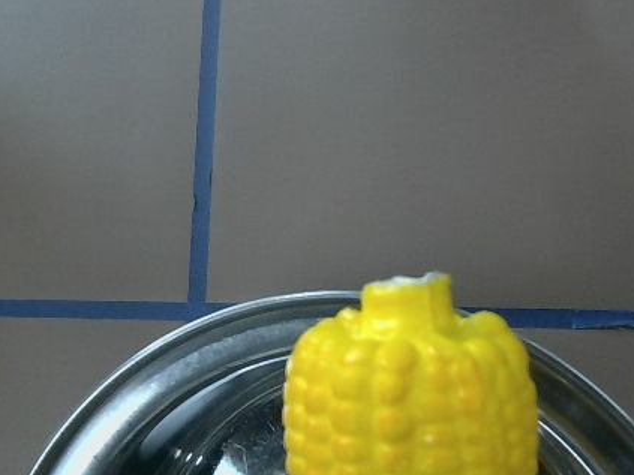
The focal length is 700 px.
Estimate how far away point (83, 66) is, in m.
0.39
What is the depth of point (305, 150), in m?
0.37
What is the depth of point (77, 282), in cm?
38.0
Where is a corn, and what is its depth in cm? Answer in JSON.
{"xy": [409, 415], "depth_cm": 12.8}
